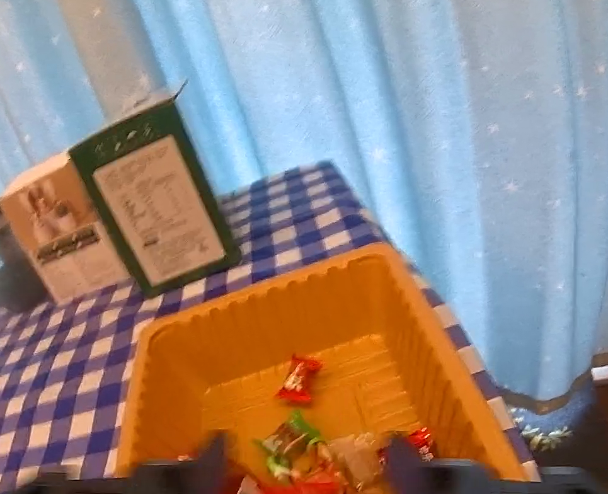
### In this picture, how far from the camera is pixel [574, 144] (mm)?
I'd estimate 685 millimetres.

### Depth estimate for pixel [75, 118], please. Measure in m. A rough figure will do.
It's 0.84 metres away.

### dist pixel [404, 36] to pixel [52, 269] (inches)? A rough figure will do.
Best guess: 24 inches.

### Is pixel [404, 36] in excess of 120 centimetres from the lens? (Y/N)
N

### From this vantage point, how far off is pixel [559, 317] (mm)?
It's 859 millimetres away.

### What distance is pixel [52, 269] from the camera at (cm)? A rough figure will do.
It's about 59 centimetres away.

